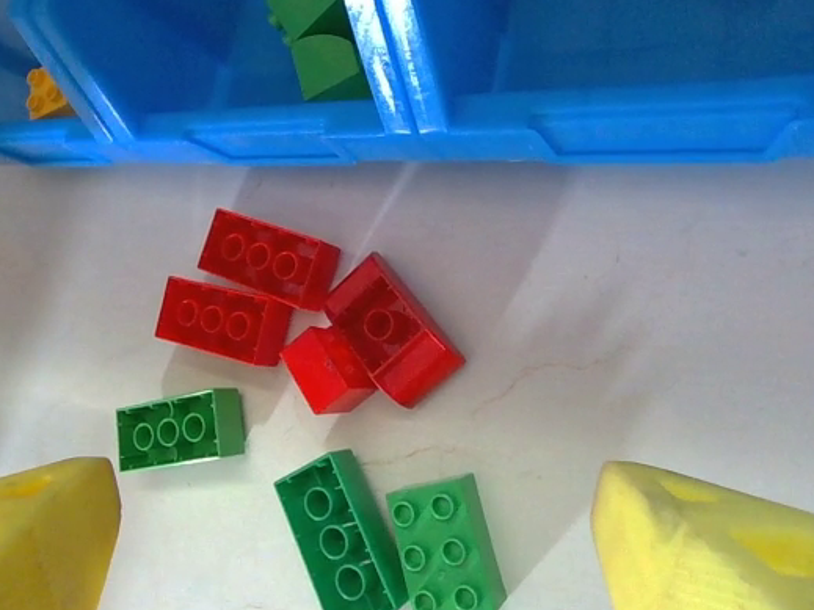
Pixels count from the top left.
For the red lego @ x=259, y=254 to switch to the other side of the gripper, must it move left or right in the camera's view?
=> Right
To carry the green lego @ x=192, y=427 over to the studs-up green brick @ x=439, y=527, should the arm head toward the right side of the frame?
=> Yes
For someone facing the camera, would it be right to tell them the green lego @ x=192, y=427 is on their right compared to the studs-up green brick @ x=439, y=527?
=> Yes
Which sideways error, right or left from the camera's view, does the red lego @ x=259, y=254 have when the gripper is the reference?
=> Left
